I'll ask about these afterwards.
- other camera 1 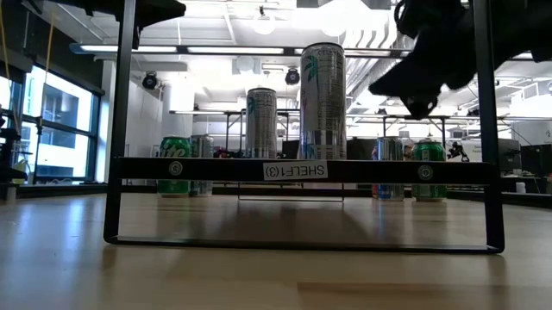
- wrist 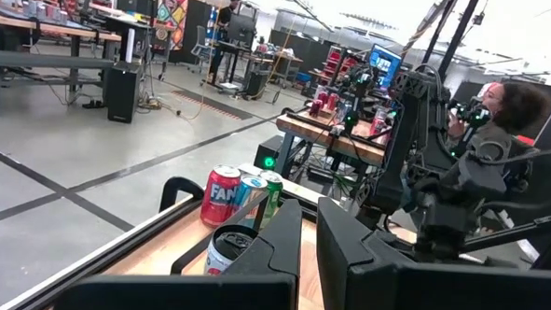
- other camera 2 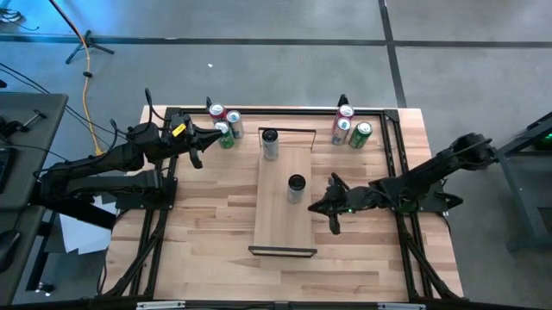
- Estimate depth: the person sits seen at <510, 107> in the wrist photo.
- 1.62 m.
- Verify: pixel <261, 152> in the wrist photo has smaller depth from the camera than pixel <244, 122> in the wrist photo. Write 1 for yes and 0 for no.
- 1
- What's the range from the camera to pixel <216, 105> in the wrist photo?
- 5.28 m.
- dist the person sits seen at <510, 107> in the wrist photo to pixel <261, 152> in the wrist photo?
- 1.62 m.
